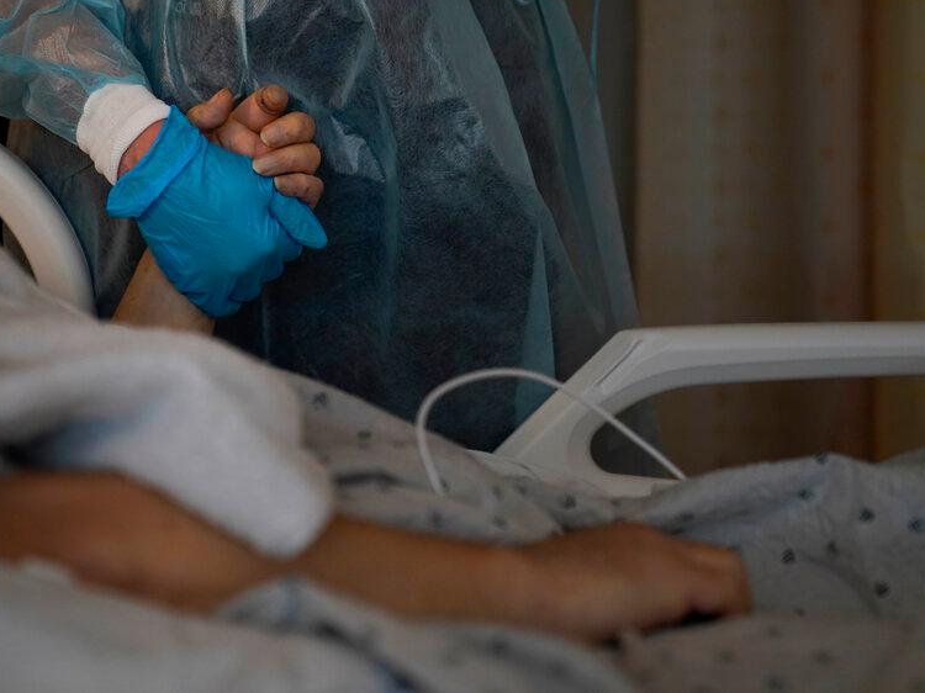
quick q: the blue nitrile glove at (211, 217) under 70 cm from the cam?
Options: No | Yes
No

